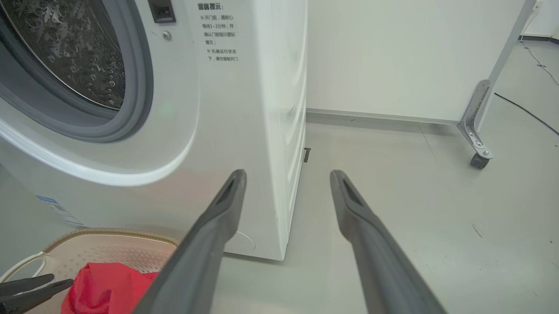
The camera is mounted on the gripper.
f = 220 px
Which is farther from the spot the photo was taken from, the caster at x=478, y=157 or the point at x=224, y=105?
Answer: The caster at x=478, y=157.
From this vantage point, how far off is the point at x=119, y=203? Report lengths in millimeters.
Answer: Approximately 398 millimeters.
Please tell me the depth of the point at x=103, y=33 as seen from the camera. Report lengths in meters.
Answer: Approximately 0.561 meters.
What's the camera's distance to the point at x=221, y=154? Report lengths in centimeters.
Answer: Approximately 27.2 centimeters.
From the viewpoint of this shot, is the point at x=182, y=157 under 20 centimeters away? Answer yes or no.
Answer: No.
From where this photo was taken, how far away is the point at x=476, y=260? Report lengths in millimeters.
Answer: Approximately 454 millimeters.
